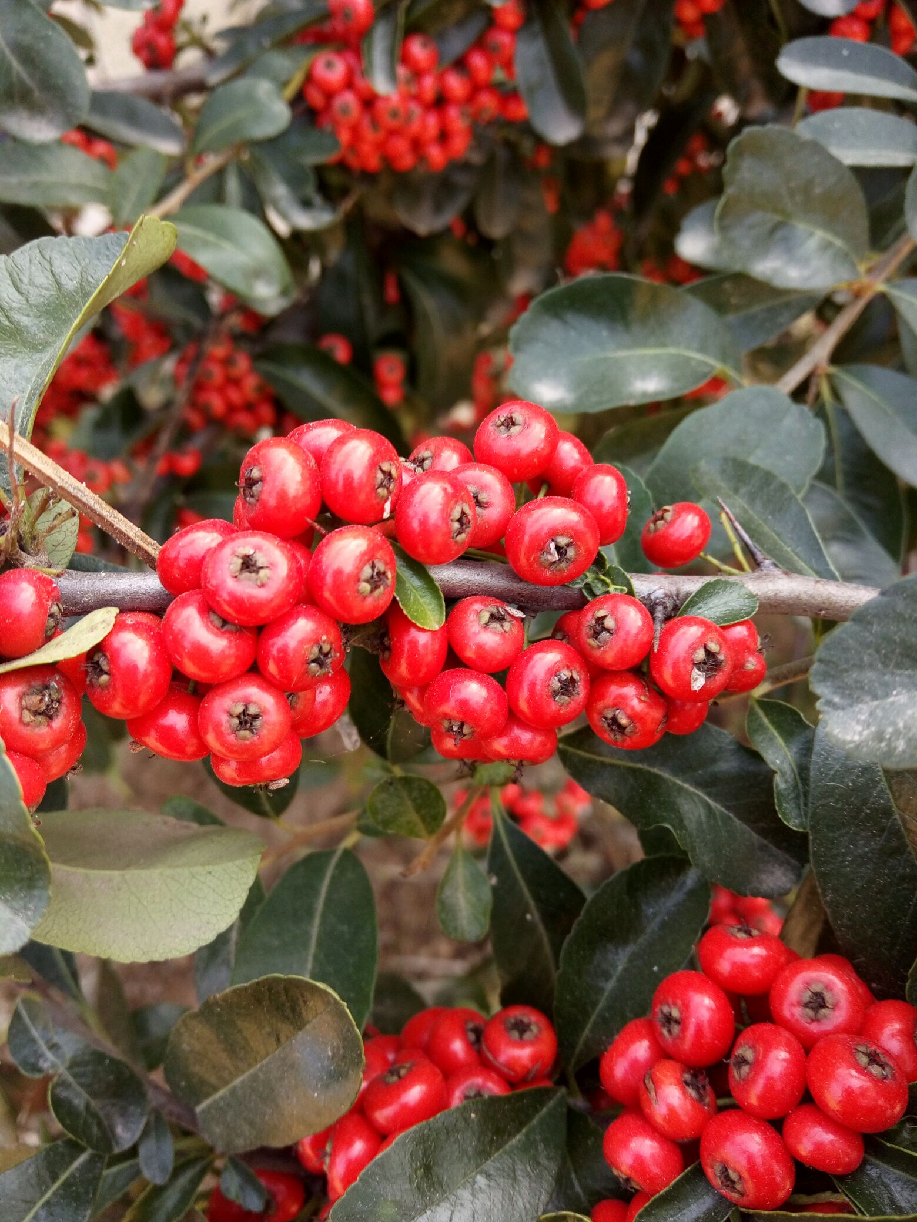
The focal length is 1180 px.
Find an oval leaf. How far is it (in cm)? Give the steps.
Location: (267, 1062)
Edges: (171, 1087), (360, 1040)
Size in the image = √((360 − 171)² + (1087 − 1040)²) = 195 px
True size ≈ 1.5 cm
Depth = focal length × true size ÷ size in the image = 1180 × 1.5 ÷ 195 = 9.1 cm
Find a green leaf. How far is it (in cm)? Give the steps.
Location: (697, 803)
Edges: (570, 735), (797, 862)
Size in the image = √((797 − 570)² + (862 − 735)²) = 260 px
True size ≈ 2.2 cm
Depth = focal length × true size ÷ size in the image = 1180 × 2.2 ÷ 260 = 10.0 cm
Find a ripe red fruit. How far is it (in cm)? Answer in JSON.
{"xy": [856, 1083], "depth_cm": 7.9}
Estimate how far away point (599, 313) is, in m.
0.122
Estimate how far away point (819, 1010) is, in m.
0.085
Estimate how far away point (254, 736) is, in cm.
7.5
